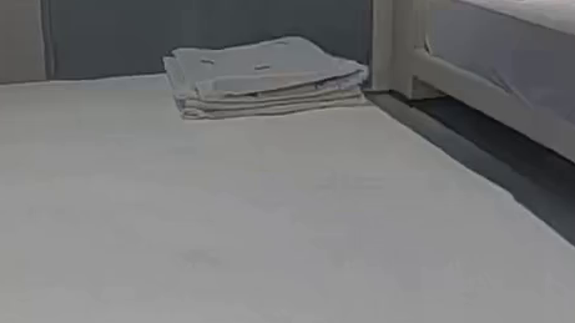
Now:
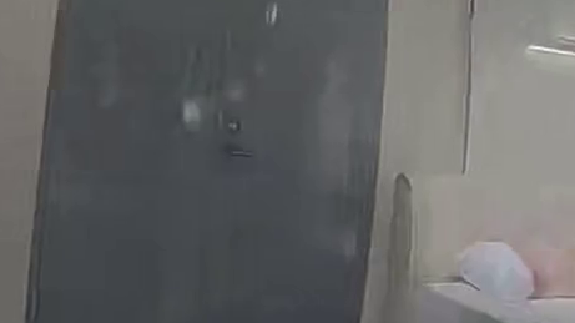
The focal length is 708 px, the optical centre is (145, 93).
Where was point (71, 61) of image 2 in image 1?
out of view
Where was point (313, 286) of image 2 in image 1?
[323, 12]
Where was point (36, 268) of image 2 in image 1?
[48, 22]
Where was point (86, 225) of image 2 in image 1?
out of view
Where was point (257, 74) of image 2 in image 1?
out of view
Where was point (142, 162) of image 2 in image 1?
out of view
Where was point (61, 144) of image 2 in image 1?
out of view
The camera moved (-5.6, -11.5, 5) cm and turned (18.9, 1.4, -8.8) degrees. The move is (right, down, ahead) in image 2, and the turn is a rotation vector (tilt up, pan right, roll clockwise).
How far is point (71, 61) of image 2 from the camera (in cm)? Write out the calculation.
In image 1: out of view, so can't triangulate
Depth by eye: about 290.8 cm
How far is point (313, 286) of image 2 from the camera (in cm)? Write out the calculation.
In image 1: (323, 12)
Lens distortion: too large to triangulate
Depth by eye: about 293.0 cm
